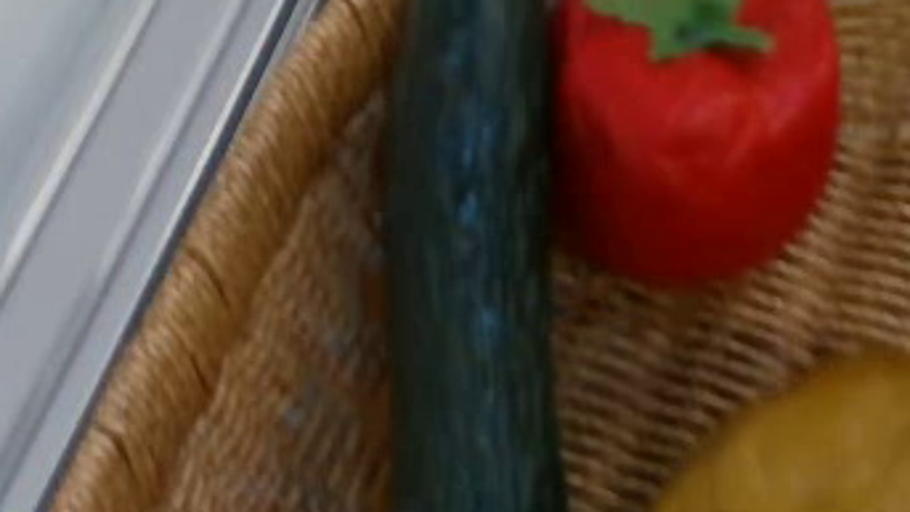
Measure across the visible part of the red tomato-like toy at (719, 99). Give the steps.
Real size ≈ 5.8 cm
Edges: (555, 99), (839, 99)
Apparent size = 839 − 555 = 284 px
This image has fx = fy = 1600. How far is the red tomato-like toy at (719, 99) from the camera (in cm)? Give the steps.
Distance from the camera = focal length × real size ÷ apparent size = 1600 × 5.8 ÷ 284 = 32.7 cm
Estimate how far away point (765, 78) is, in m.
0.330
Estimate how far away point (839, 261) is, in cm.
37.9
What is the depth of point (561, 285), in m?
0.388
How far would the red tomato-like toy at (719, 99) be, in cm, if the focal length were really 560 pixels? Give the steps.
Distance from the camera = focal length × real size ÷ apparent size = 560 × 5.8 ÷ 284 = 11.4 cm
